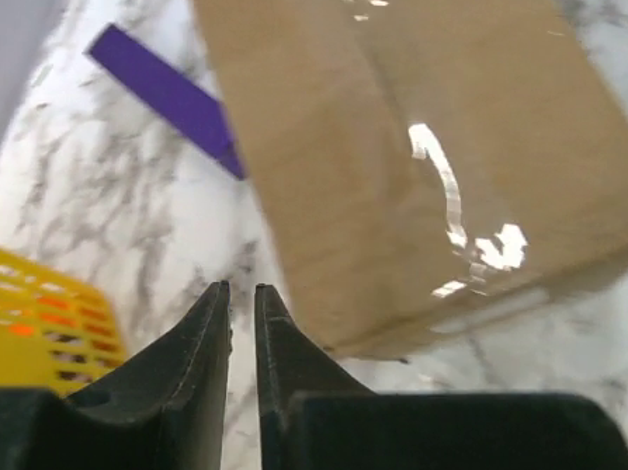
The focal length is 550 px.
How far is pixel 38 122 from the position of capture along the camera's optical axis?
55.1 centimetres

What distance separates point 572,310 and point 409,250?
19.6 centimetres

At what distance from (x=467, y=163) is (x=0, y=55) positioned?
0.524 m

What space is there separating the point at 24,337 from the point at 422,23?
29.3 centimetres

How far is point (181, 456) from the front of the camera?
0.216 ft

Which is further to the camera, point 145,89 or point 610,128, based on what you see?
point 145,89

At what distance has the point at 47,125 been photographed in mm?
545

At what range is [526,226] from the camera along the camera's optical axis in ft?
0.692

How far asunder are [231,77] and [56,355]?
23.0 centimetres

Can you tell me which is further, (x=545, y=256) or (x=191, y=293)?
(x=191, y=293)

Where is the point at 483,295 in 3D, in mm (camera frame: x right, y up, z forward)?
(62, -22, 210)

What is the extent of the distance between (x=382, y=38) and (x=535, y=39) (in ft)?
0.204

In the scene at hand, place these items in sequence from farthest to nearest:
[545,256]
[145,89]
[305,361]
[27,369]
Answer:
1. [145,89]
2. [27,369]
3. [545,256]
4. [305,361]

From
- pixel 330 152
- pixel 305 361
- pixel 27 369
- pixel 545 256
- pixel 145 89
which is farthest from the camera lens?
pixel 145 89

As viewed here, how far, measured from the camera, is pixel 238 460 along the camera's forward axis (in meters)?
0.406

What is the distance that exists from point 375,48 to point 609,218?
117 millimetres

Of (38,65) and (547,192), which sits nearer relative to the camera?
(547,192)

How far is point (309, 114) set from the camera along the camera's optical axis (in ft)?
0.815

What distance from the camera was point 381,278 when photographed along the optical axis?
22.3 cm

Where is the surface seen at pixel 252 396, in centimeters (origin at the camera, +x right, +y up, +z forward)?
(-4.7, -12.3, 41.7)

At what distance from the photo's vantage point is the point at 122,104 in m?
0.519

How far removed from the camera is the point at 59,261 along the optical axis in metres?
0.502

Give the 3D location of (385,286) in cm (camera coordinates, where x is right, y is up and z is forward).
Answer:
(2.8, -2.0, 22.2)
